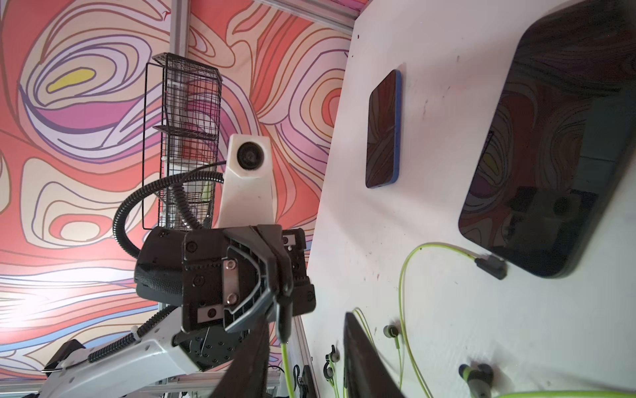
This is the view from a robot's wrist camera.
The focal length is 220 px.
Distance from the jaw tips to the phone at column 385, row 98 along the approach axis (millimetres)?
About 290 millimetres.
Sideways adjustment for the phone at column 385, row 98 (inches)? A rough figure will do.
Right by 4 inches.
